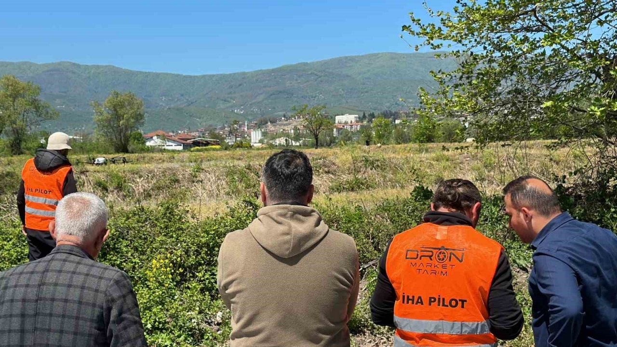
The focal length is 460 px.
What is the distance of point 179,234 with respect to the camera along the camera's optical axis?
29.2 ft

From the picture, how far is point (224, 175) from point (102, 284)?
62.0ft

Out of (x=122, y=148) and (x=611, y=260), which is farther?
(x=122, y=148)

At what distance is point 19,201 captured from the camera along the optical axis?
6508 millimetres

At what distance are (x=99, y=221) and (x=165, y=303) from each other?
3.99 metres

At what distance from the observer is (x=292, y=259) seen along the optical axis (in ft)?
9.20

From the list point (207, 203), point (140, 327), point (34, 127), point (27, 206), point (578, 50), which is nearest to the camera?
point (140, 327)

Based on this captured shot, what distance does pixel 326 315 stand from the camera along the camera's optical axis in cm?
284

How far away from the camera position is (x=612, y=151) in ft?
40.1

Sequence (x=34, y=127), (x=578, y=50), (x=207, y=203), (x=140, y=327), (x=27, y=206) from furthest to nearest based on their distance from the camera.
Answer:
(x=34, y=127) → (x=207, y=203) → (x=578, y=50) → (x=27, y=206) → (x=140, y=327)

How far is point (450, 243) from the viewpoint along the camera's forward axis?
301cm

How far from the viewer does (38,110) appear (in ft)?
232

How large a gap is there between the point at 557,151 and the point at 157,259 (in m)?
20.9

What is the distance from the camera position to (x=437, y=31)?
1001 cm

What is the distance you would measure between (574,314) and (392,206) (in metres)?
8.05

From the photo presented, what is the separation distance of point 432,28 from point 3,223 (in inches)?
412

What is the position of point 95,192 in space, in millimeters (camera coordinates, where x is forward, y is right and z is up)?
(19016, -8707, -759)

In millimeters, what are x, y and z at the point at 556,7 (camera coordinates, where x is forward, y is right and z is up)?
(9344, 4986, 3329)

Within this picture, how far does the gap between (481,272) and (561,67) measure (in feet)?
28.4

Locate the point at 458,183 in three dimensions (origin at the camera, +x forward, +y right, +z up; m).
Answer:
(3.29, 1.06, -0.07)

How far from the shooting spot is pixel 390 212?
10398 mm

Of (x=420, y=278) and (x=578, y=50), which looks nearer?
(x=420, y=278)

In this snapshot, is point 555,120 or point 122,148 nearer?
point 555,120
